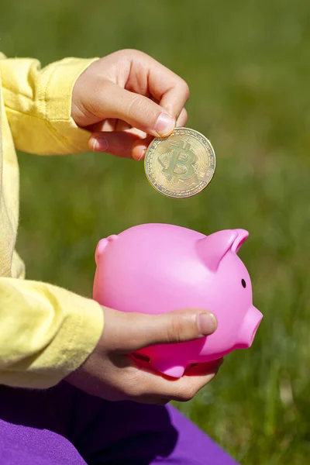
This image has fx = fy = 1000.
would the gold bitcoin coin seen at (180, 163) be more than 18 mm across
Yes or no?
yes
